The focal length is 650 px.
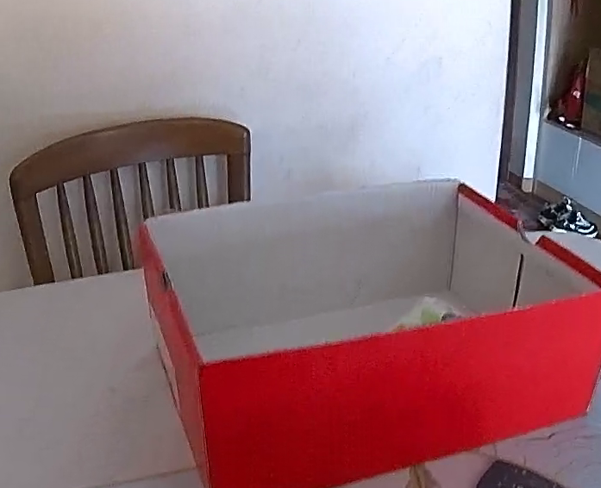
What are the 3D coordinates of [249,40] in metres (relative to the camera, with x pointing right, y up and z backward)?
(-0.095, 0.398, -1.206)

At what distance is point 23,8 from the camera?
1050 millimetres

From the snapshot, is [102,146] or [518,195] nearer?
[102,146]

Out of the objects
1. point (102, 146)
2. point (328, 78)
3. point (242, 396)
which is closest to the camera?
point (242, 396)

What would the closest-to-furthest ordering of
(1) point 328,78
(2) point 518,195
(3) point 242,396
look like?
1. (3) point 242,396
2. (1) point 328,78
3. (2) point 518,195

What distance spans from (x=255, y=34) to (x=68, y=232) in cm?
51.1

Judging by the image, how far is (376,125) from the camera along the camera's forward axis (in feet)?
4.442

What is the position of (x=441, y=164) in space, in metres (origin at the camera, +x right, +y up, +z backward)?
(0.316, 0.187, -1.436)

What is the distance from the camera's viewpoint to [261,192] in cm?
133.2

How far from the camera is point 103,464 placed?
386 millimetres

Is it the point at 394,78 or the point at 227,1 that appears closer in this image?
the point at 227,1

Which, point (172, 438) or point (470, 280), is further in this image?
point (470, 280)

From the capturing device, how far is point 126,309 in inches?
22.57

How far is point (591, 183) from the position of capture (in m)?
2.798

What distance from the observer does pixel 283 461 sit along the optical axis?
1.124 feet

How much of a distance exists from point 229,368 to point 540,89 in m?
3.097

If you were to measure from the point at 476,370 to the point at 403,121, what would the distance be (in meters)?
1.067

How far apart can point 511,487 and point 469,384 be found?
7.3cm

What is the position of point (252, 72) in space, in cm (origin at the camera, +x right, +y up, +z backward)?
(-9.2, 33.8, -123.5)

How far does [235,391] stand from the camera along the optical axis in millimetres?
311

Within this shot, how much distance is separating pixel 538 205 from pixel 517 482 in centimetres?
287.3

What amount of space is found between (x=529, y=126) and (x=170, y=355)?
307.7 cm

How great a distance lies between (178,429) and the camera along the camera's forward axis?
420 millimetres
